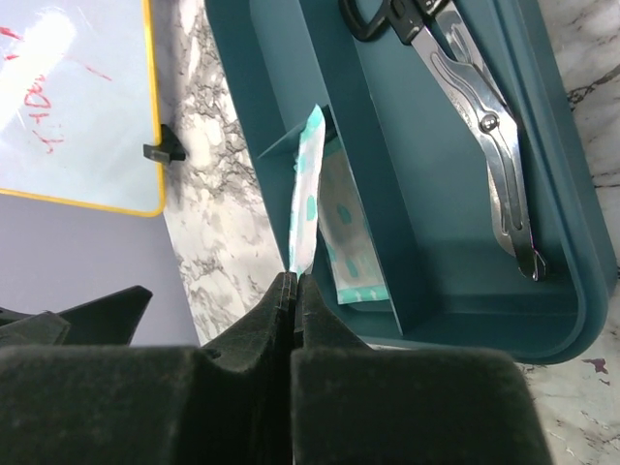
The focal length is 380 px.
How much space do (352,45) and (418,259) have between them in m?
0.100

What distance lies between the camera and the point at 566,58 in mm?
110

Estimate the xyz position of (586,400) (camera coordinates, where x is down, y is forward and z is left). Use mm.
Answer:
(58, 131, -96)

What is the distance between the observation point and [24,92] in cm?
35.6

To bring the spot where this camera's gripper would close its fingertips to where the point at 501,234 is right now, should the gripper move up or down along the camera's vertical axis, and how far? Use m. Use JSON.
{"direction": "up", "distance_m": 0.020}

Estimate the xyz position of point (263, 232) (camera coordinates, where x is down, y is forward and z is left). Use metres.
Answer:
(-0.002, 0.299, 0.039)

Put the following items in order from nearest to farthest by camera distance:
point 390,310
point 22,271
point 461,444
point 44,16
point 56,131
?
point 461,444 < point 390,310 < point 44,16 < point 56,131 < point 22,271

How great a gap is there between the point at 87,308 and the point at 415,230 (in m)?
0.215

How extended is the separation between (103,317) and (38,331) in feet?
0.315

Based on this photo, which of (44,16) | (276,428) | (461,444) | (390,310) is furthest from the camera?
(44,16)

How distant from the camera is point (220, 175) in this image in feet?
1.108

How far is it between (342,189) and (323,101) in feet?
0.155

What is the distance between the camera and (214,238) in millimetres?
392

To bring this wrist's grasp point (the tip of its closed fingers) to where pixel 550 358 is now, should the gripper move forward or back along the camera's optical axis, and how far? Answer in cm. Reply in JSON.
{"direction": "back", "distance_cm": 4.2}

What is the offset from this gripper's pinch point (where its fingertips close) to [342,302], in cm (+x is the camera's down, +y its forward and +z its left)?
(2.0, 7.6, -2.3)

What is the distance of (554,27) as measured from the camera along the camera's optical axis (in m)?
0.110

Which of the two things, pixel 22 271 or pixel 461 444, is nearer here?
pixel 461 444

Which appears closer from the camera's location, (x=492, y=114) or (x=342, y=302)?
(x=492, y=114)

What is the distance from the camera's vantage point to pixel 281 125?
0.761 feet

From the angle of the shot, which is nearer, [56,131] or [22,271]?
[56,131]

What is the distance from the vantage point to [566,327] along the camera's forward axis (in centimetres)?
11.8

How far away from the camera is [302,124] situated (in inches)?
7.19

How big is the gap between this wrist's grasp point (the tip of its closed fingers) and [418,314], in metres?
0.057

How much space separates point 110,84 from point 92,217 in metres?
0.242

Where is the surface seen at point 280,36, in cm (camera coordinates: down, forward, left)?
(-11.2, 21.3, 1.8)

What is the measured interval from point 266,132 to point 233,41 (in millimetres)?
57

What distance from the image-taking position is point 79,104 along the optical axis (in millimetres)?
361
